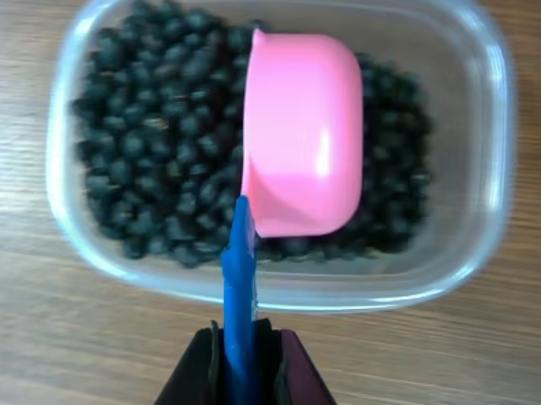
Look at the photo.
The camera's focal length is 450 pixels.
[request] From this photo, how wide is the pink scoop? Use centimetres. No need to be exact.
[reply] Approximately 4 centimeters.
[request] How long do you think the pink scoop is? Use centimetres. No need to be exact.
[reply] Approximately 6 centimeters.
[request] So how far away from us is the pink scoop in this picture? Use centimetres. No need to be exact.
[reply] Approximately 13 centimeters.
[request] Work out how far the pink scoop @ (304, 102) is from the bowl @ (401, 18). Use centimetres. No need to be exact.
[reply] Approximately 7 centimeters.
